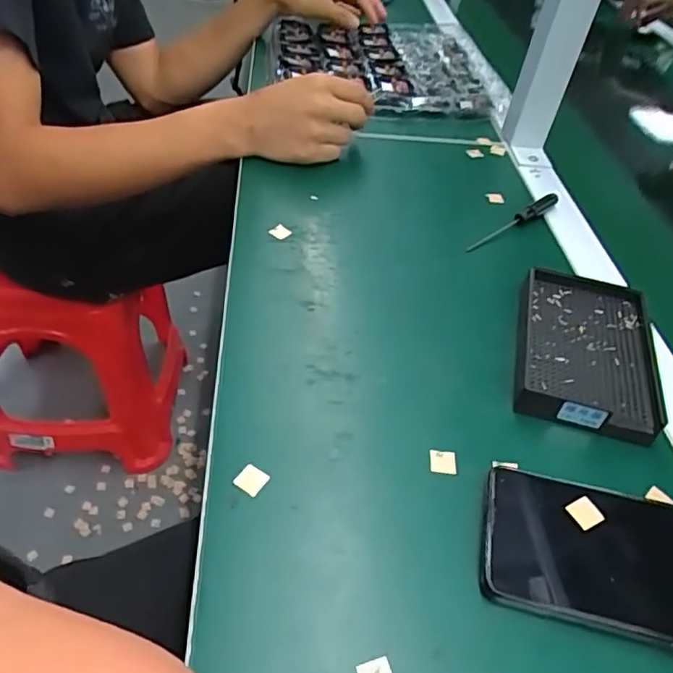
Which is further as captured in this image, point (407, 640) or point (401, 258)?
point (401, 258)

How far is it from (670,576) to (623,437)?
0.097 metres

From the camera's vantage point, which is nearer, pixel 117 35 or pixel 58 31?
pixel 58 31

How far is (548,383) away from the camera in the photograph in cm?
38.5

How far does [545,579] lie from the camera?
0.954 ft

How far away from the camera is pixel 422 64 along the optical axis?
768 millimetres

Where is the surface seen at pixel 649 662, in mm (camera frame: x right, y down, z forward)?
(150, 156, 272)

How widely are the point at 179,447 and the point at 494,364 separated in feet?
3.023

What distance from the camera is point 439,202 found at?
559mm

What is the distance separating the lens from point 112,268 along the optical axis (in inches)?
34.97

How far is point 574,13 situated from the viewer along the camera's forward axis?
559mm

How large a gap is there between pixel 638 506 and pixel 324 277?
0.890 feet

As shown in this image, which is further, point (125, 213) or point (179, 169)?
point (125, 213)

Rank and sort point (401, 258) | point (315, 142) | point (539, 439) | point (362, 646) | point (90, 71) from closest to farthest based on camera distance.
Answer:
1. point (362, 646)
2. point (539, 439)
3. point (401, 258)
4. point (315, 142)
5. point (90, 71)

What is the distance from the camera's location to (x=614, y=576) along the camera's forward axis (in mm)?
294

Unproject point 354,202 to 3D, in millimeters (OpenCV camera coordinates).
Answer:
(18, -127, 540)

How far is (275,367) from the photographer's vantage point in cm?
39.5

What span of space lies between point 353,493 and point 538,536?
103mm

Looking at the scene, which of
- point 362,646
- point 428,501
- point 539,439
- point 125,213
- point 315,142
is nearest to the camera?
point 362,646

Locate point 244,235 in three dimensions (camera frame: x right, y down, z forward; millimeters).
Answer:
(-82, -89, 502)

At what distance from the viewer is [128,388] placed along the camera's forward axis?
3.192ft

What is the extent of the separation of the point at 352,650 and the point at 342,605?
0.070 feet

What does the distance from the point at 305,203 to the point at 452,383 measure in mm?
235
